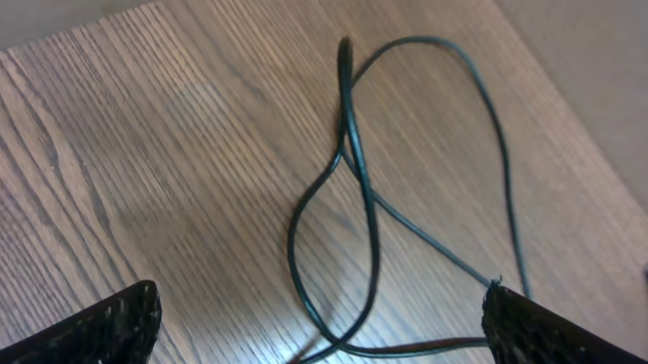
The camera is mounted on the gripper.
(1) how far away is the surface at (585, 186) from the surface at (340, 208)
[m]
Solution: approximately 0.24 meters
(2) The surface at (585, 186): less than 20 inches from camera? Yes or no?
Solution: yes
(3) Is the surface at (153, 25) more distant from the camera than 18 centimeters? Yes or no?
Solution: yes
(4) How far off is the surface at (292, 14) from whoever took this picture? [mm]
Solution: approximately 264 millimeters
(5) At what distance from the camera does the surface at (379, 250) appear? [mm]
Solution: approximately 235 millimeters
